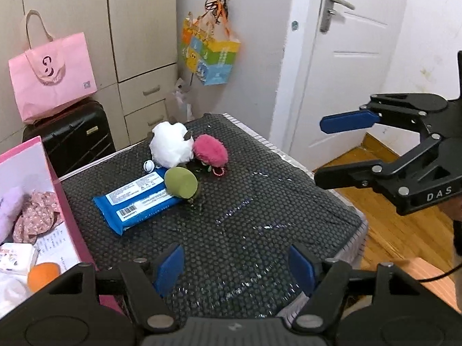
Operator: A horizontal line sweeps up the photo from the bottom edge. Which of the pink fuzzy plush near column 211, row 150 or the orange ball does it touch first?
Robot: The orange ball
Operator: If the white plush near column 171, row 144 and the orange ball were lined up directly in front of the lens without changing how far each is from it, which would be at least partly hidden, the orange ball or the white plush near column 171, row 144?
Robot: The white plush
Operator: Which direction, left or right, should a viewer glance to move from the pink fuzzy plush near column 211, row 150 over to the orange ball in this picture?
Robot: Left
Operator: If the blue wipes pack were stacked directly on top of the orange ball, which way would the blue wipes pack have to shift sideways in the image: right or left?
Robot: Left
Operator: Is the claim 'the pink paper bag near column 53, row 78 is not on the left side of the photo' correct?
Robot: No
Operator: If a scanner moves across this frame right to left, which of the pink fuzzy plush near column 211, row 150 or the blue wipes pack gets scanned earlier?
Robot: The pink fuzzy plush
